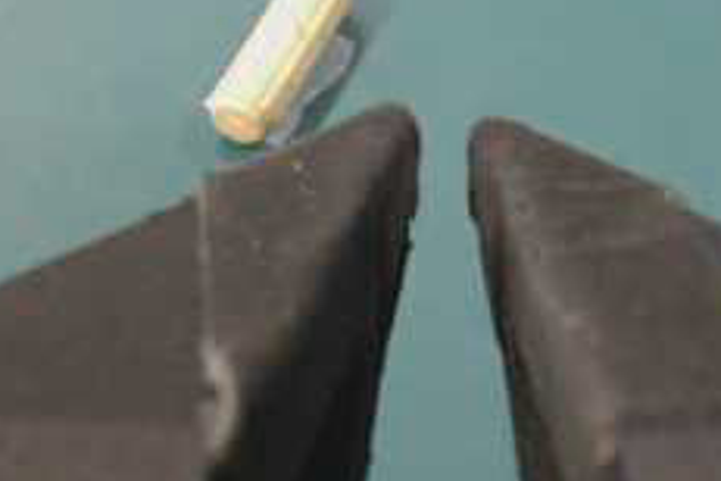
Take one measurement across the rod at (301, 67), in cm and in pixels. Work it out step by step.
Actual span ~ 1.3 cm
Edge pixels: (249, 34), (338, 91)
Span in pixels = sqrt((338 - 249)**2 + (91 - 34)**2) = 106 px
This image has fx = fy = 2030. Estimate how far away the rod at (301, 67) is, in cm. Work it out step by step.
Distance from the camera = focal length * actual span / span in pixels = 2030 * 1.3 / 106 = 24.9 cm
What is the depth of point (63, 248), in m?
0.218
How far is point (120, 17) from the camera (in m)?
0.236
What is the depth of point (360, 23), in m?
0.242
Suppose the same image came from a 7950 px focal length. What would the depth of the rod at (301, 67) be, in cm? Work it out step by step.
Distance from the camera = focal length * actual span / span in pixels = 7950 * 1.3 / 106 = 97.5 cm
